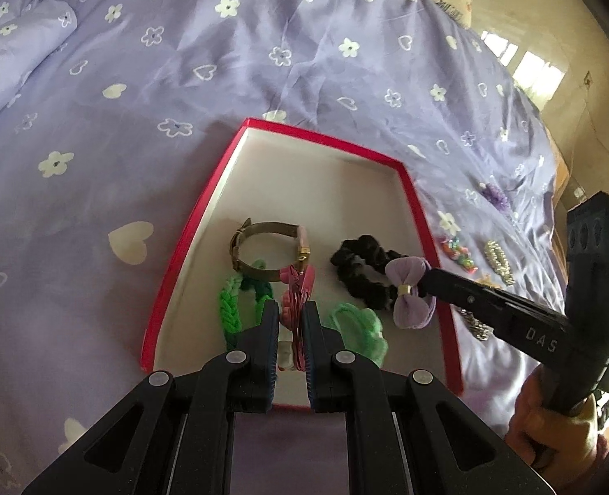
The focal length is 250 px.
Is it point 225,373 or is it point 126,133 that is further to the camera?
point 126,133

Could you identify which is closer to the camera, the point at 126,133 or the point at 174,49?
the point at 126,133

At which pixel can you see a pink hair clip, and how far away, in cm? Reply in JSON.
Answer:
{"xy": [297, 298], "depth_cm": 12.9}

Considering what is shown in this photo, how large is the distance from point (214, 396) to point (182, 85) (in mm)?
384

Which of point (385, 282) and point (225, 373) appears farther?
point (385, 282)

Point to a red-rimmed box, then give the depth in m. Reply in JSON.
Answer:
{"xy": [201, 204], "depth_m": 0.182}

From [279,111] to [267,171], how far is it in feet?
0.458

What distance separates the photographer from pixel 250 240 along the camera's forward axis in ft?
0.662

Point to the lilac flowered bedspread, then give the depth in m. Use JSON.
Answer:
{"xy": [95, 179], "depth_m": 0.165}

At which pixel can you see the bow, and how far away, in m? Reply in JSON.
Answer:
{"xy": [409, 292], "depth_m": 0.165}

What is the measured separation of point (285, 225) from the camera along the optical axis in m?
0.208

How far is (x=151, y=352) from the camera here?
112 millimetres

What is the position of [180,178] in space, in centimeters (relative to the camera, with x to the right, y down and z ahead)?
(-11.1, -6.2, 20.4)

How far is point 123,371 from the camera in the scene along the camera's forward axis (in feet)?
0.347

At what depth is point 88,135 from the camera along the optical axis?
7.18 inches

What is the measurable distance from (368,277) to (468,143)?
568mm

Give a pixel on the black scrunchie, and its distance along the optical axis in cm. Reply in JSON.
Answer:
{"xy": [366, 273], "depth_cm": 20.3}

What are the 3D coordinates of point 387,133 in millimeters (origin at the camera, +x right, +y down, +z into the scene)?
(141, -188, 379)

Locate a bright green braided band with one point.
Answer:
(235, 302)

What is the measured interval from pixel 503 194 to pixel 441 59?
1.120 ft

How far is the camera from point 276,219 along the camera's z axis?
0.224 m

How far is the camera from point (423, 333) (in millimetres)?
188

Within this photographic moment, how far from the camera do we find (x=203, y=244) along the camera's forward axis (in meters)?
0.184
